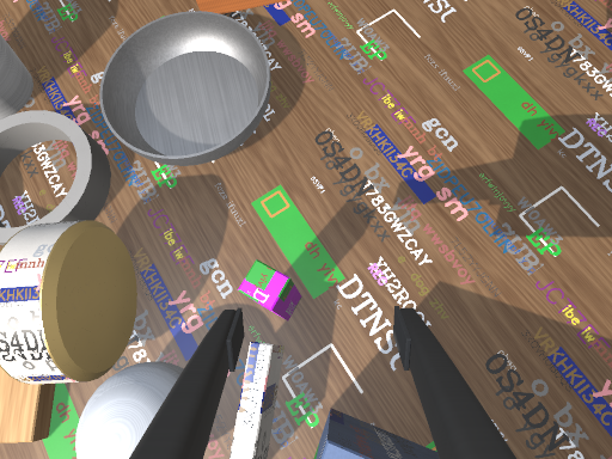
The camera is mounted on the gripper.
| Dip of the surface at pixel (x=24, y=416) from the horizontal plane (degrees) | 0 |
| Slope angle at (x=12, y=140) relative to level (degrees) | 90 |
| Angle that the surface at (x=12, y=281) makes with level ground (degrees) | 4 |
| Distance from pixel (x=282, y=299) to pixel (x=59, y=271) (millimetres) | 104 |
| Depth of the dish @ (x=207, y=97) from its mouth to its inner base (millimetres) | 25 |
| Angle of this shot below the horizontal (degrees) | 73 |
